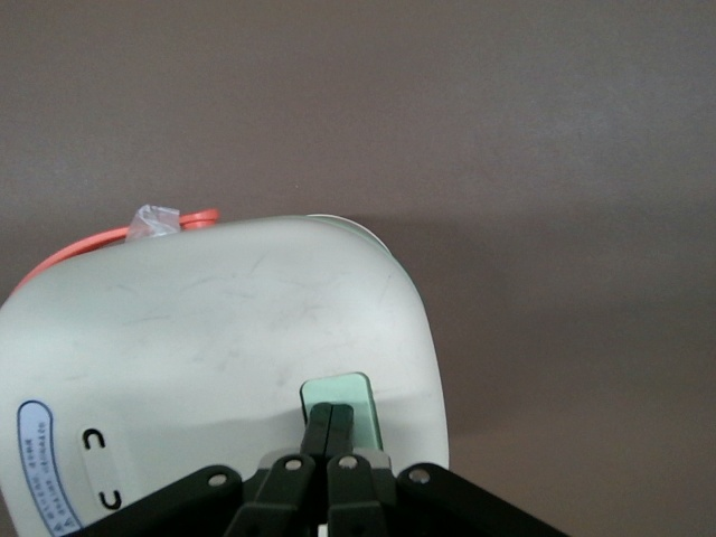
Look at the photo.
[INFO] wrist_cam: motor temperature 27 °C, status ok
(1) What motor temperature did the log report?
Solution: The log reported a motor temperature of 27 °C.
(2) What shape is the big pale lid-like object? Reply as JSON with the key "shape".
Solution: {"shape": "rounded rectangle"}
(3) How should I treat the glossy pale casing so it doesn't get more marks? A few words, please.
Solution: Wipe gently with a soft cloth
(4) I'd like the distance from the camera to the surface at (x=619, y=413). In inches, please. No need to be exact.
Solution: The estimated depth of the surface at (x=619, y=413) from the camera is 14 inches.
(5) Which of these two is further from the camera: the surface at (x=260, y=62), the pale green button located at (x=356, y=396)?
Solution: Between the surface at (x=260, y=62) and the pale green button located at (x=356, y=396), the one lying at greater depth is the surface at (x=260, y=62).
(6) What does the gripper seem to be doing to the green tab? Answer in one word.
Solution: Pressing
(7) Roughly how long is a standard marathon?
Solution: A standard marathon is about 42.2 kilometres long.
